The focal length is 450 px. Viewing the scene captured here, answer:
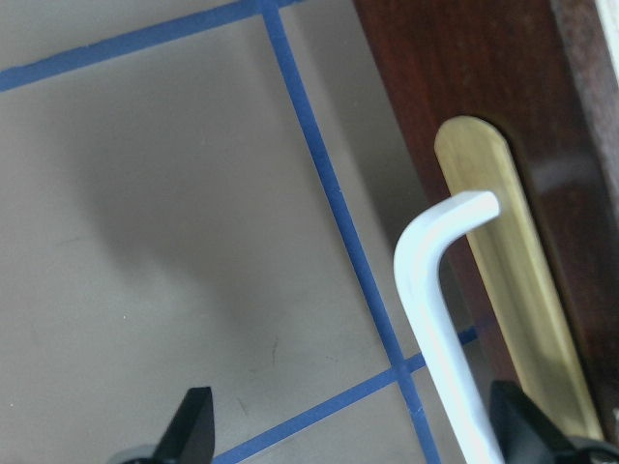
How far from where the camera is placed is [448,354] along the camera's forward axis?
0.135 meters

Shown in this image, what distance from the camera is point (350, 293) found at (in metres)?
0.282

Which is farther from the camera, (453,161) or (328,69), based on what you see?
(328,69)

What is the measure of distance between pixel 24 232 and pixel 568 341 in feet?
0.817

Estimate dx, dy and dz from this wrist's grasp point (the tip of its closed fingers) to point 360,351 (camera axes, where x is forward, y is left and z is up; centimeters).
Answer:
(12.7, -1.8, -1.8)

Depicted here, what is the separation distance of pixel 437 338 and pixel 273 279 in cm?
14.8

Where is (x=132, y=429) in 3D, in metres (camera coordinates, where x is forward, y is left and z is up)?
(0.254, 0.102, -0.111)

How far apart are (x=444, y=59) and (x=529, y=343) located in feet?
0.316

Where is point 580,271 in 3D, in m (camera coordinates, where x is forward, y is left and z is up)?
(0.123, -0.074, -0.010)

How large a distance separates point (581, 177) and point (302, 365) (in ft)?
0.673

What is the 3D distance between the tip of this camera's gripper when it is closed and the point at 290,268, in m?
0.119

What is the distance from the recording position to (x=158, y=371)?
256 mm

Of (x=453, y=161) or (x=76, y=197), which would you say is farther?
(x=76, y=197)

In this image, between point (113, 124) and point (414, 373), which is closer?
point (113, 124)

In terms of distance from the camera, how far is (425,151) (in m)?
0.157

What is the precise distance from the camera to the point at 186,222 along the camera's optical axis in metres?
0.253

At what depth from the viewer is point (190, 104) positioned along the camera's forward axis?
249 mm

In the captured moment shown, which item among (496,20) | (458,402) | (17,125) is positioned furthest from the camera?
(17,125)

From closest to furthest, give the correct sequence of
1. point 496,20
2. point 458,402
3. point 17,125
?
point 496,20 → point 458,402 → point 17,125

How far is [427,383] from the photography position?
302 mm

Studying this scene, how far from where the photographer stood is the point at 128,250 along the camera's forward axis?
246 mm

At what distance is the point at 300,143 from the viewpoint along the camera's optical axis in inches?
10.50

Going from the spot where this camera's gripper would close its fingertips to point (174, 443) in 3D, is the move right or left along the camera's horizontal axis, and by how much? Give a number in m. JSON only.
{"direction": "left", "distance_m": 0.047}

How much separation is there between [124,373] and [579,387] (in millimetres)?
221

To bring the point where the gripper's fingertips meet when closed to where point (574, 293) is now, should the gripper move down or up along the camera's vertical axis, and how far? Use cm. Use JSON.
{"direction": "up", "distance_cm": 4.0}

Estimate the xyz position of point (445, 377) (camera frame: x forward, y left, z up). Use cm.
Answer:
(13.6, -4.0, -4.4)

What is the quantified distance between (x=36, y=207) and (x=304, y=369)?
0.176 m
